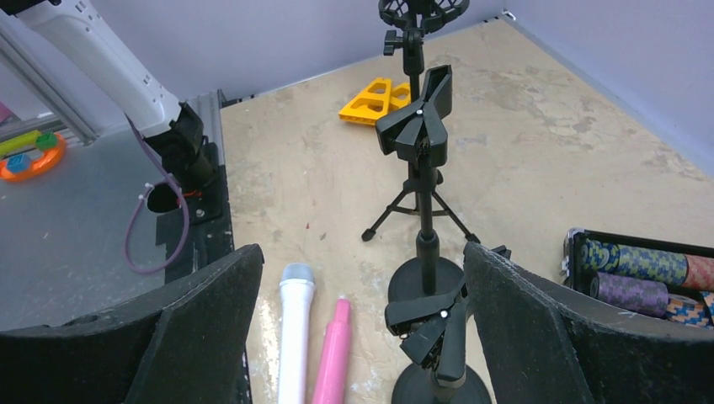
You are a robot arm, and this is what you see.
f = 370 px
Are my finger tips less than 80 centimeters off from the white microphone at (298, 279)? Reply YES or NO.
YES
